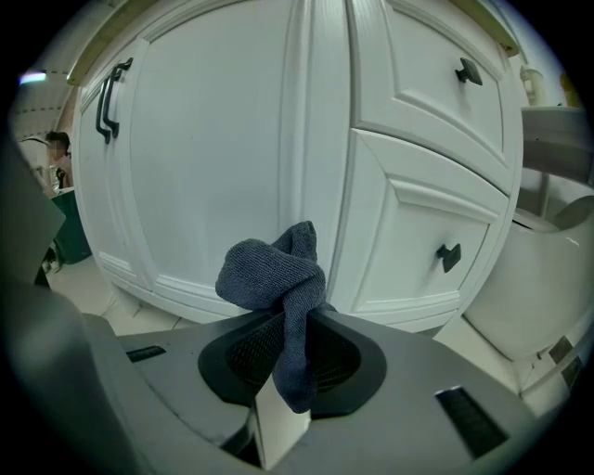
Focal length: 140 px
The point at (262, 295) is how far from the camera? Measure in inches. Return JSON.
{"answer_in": 3.4}
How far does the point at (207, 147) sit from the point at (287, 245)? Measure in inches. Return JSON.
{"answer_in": 4.1}
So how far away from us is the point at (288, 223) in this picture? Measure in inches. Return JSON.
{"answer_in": 4.5}
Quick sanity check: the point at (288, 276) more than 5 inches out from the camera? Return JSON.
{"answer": false}
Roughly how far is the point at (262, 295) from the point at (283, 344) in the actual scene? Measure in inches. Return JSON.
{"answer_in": 1.8}
